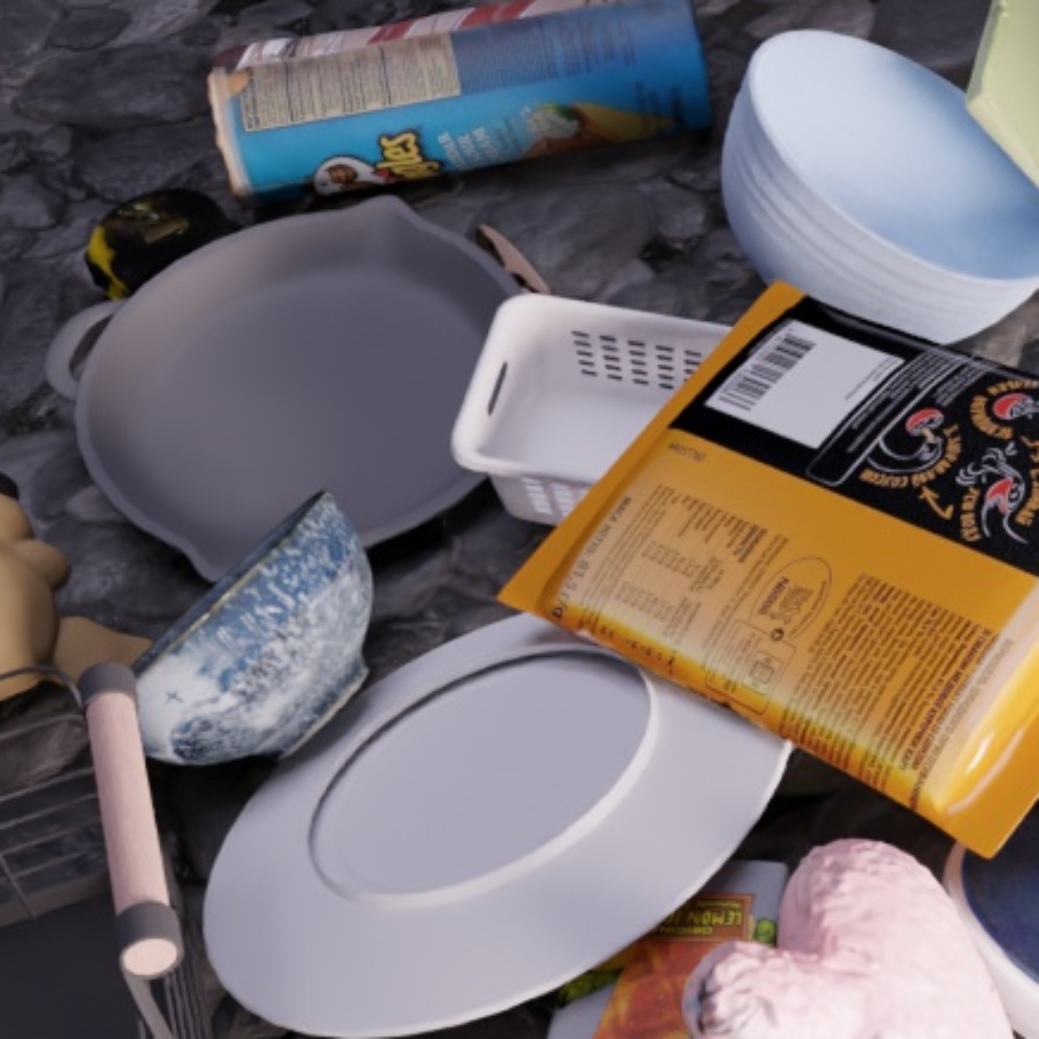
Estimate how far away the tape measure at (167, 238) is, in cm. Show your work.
Opposite edges: (90, 276), (214, 200)
Physical span ≈ 6.7 cm
Span in pixels = √((214 - 90)² + (276 - 200)²) = 145 px
Focal length ≈ 2190 px
Depth = focal length · physical span / span in pixels = 2190 · 6.7 / 145 = 101.2 cm
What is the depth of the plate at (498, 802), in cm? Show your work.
Opposite edges: (249, 1013), (668, 683)
Physical span ≈ 17.4 cm
Span in pixels = √((668 - 249)² + (1013 - 683)²) = 533 px
Depth = focal length · physical span / span in pixels = 2190 · 17.4 / 533 = 71.5 cm
